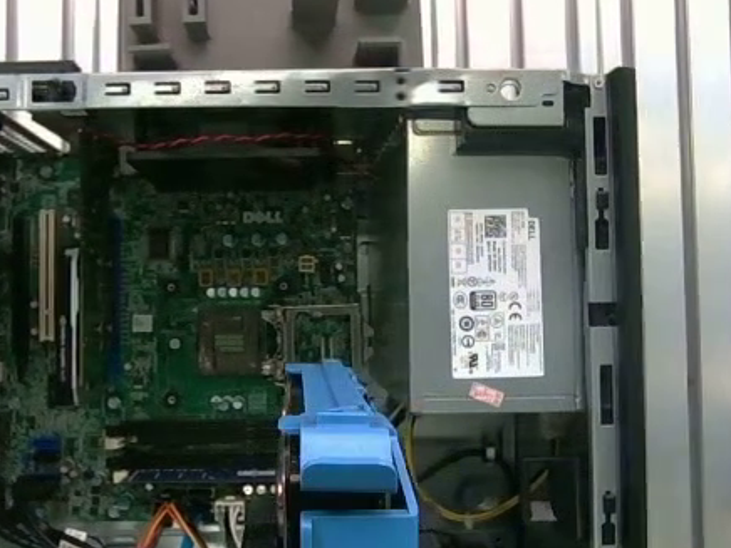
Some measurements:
Is the spot at pixel (480,394) farther from the camera than the spot at pixel (260,329), or is it the other way around? Return JSON. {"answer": "spot at pixel (260,329)"}
Say the depth of the spot at pixel (42,305). [centimetres] Return JSON. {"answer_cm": 40.8}
Checking: how far is the spot at pixel (456,220) from my camera right now, in centimetres? Return JSON. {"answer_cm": 31.3}
distance camera the spot at pixel (696,496)
[centimetres] Return JSON. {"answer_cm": 49.1}
Using depth, how far is the spot at pixel (480,394) from the spot at pixel (456,220), in centimetres? Return JSON. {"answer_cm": 8.0}
From where this photo was taken, how far away is the spot at pixel (208,143), in centimetres? Return JSON. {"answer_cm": 29.8}
distance camera the spot at pixel (374,376)
[centimetres] Return JSON. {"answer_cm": 41.4}
